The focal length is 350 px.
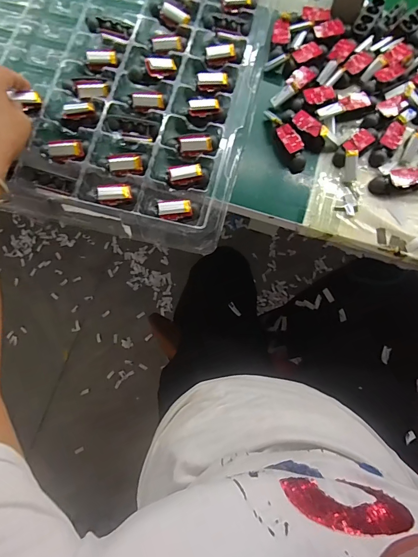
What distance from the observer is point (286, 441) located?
1.204ft

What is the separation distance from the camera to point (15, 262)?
3.696ft

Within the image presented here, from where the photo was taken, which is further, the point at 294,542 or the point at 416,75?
the point at 416,75

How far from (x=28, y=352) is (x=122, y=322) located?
0.938ft

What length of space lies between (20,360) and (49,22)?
0.882 metres

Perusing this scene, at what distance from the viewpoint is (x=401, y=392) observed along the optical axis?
611 millimetres

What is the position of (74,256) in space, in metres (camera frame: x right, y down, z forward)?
(-0.436, -0.071, 1.140)

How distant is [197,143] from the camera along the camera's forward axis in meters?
0.396

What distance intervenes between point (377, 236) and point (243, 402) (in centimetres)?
25.3

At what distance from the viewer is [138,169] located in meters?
0.396

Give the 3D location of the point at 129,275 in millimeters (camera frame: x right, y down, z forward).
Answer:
(-255, -10, 1132)

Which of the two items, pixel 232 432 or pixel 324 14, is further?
pixel 324 14

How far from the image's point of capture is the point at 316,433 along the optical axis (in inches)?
15.13

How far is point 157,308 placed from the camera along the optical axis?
1.110 metres

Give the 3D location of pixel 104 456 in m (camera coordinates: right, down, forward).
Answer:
(-0.300, 0.508, 1.002)

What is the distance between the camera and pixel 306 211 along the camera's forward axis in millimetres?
412

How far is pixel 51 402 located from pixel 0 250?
52.3 centimetres

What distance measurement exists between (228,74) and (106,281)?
0.824 meters

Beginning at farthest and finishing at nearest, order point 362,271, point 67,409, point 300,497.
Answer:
point 67,409 → point 362,271 → point 300,497

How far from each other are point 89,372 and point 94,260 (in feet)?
1.160

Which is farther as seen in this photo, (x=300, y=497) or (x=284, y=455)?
(x=284, y=455)

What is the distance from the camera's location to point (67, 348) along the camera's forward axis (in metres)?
1.070

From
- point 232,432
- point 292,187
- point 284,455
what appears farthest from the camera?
point 292,187
